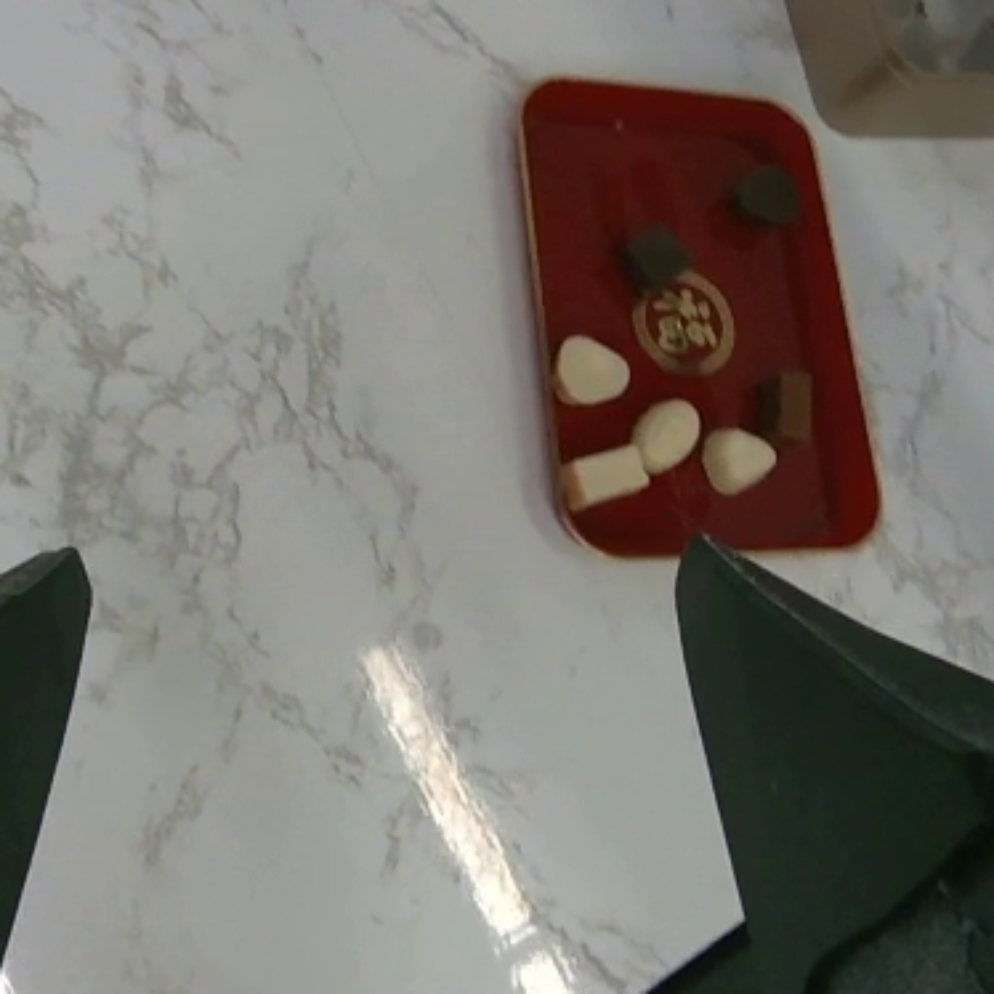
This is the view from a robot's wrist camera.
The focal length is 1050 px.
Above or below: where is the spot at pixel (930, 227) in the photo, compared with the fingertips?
Above
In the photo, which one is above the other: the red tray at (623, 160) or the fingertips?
The red tray at (623, 160)
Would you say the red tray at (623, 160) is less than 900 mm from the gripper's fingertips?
Yes
